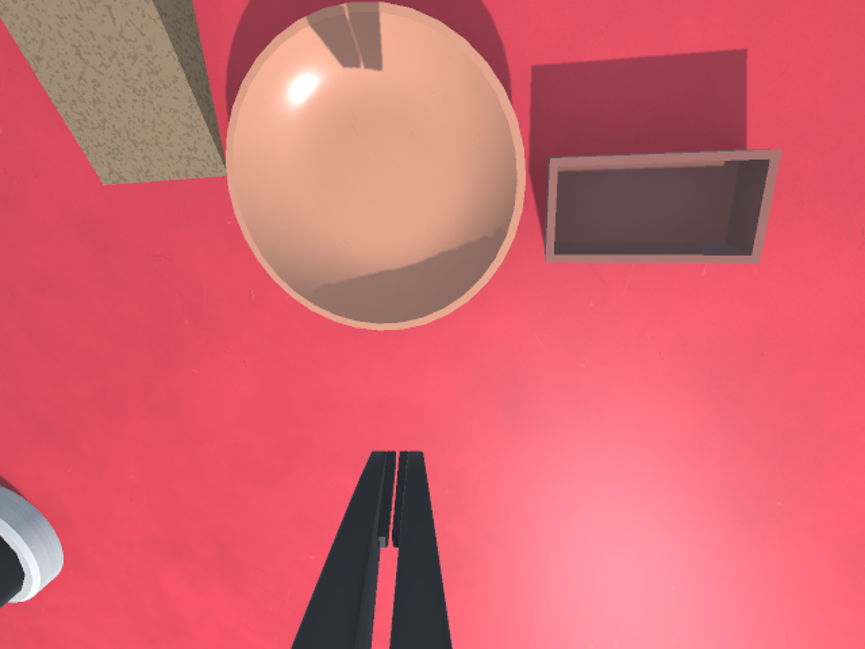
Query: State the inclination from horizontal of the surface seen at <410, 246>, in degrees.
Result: 2 deg.
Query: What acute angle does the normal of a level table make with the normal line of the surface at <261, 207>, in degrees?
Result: 45 deg.
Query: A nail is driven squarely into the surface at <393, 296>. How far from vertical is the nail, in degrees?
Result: 40 deg.
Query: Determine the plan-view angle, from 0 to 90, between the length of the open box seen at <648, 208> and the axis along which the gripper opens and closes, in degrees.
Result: 3 deg.
